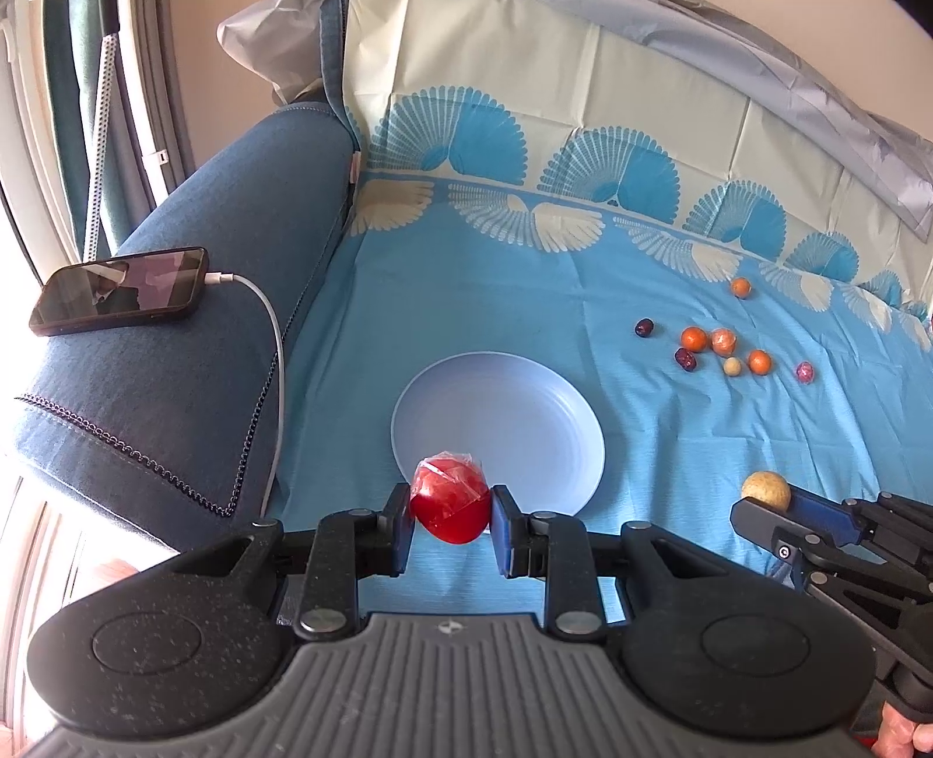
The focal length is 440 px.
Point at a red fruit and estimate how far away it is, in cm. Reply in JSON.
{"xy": [452, 501], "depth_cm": 13.8}
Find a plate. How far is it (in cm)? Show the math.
Location: (503, 409)
Endpoints: (397, 401), (604, 455)
Span in the image = sqrt((604 - 397)^2 + (455 - 401)^2) = 214 px
Actual span: about 20.1 cm
Depth = focal length * actual span / span in the image = 440 * 20.1 / 214 = 41.3 cm
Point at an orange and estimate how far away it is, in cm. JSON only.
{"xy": [691, 338], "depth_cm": 51.8}
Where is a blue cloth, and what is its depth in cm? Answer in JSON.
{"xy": [465, 277], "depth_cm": 56.8}
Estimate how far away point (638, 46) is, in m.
0.501
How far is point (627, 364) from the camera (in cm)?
49.9
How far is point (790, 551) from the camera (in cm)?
12.9
